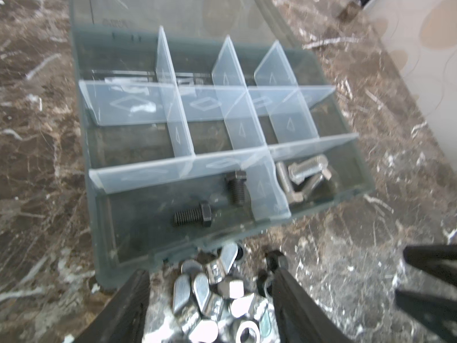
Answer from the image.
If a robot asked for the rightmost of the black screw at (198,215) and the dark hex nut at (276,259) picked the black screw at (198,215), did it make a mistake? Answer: yes
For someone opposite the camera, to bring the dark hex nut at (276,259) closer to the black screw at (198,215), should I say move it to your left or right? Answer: right
